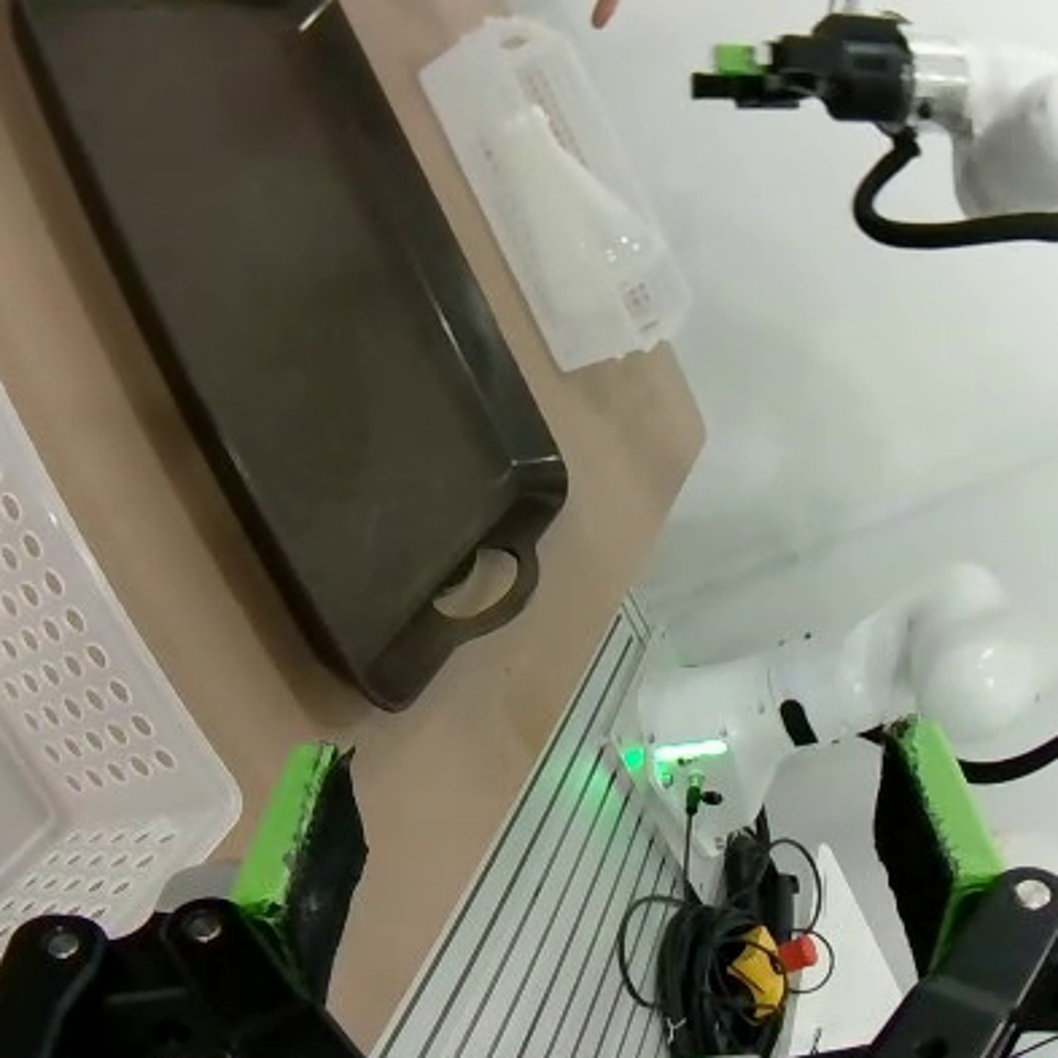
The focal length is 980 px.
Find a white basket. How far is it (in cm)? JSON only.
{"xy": [612, 297], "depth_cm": 74.8}
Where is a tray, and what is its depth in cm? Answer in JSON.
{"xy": [310, 310], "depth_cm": 50.1}
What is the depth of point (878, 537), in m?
1.743
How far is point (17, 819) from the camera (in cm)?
26.7
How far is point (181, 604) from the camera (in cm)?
36.5
